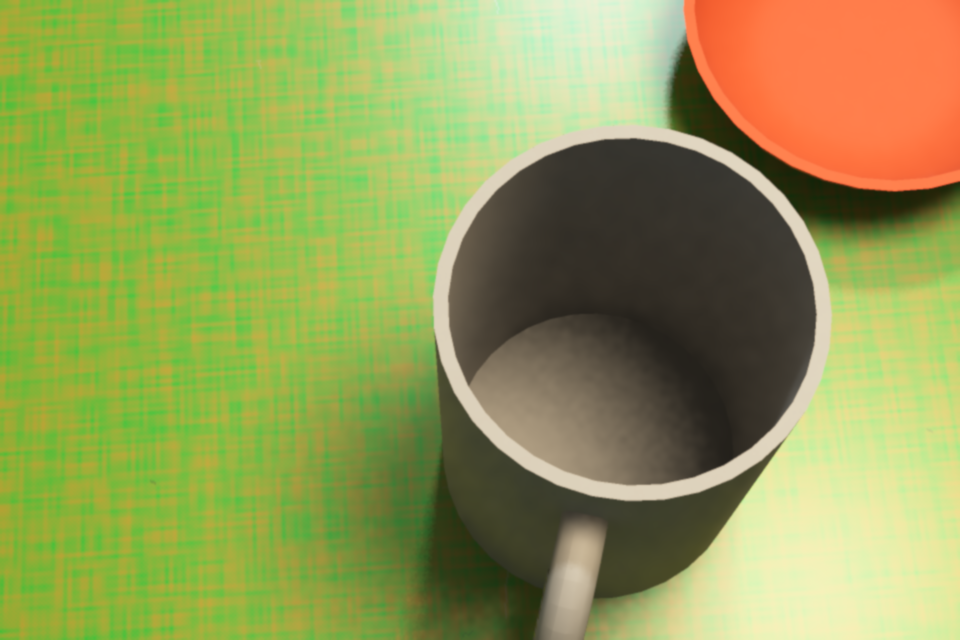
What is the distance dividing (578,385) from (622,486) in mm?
123

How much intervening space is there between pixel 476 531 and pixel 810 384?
12.1 centimetres

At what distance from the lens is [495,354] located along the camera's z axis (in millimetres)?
439

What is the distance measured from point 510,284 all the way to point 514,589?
8.2 centimetres

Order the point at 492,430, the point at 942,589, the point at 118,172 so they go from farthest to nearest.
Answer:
the point at 118,172 → the point at 942,589 → the point at 492,430

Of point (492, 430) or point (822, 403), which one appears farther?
point (822, 403)

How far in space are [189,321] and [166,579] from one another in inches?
2.80

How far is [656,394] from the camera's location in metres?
0.435

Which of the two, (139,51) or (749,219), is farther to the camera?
(139,51)

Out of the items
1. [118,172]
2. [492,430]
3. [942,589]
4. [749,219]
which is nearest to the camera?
[492,430]

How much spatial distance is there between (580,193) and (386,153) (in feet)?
0.370

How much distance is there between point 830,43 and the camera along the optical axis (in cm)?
47.0

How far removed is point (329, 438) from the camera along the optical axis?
1.427 feet

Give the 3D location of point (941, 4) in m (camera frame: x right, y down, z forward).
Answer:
(0.135, -0.092, 0.473)

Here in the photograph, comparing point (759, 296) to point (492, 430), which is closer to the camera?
point (492, 430)

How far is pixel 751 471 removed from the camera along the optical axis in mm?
322

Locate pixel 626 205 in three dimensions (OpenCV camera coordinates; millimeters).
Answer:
(34, -26, 371)

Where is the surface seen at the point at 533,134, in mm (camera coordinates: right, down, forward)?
(15, -53, 465)

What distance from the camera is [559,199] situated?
0.363 metres

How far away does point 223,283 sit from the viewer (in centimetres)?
44.9

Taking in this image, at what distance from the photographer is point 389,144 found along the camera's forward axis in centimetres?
46.3

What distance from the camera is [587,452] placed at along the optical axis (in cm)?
43.0

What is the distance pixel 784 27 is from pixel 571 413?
13.3 centimetres
